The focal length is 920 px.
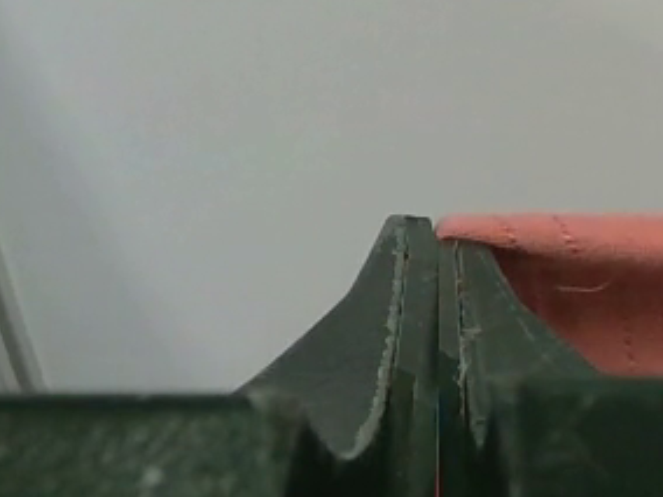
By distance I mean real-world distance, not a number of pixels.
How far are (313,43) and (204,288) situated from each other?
0.485 feet

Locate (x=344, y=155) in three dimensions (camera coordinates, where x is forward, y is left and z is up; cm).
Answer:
(44.1, -0.7, 4.5)

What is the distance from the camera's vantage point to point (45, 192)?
50.8 centimetres

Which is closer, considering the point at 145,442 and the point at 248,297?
the point at 145,442

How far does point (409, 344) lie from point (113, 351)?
1.502 ft

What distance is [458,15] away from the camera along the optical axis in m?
0.395

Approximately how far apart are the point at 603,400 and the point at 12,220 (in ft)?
1.709

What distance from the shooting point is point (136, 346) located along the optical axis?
52.7cm

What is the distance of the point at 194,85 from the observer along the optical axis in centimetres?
45.4

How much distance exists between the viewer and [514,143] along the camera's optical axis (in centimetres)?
41.0

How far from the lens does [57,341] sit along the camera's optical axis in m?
0.545

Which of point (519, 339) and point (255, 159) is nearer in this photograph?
point (519, 339)

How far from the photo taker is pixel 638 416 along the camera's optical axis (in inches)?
1.33

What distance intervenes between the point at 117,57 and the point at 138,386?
0.610 feet

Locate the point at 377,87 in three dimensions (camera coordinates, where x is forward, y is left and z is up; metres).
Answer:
(0.422, -0.021, 0.075)

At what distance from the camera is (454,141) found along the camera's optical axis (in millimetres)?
419

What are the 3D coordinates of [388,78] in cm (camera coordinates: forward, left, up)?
(41.8, -2.6, 7.8)

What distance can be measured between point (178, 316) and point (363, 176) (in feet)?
0.445

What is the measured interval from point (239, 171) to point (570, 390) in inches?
17.06

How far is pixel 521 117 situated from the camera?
1.325ft

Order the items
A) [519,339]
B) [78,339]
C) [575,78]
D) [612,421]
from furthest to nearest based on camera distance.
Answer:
[78,339]
[575,78]
[519,339]
[612,421]

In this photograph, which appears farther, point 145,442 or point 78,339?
point 78,339

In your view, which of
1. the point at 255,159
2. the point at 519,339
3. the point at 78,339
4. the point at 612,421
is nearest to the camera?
the point at 612,421
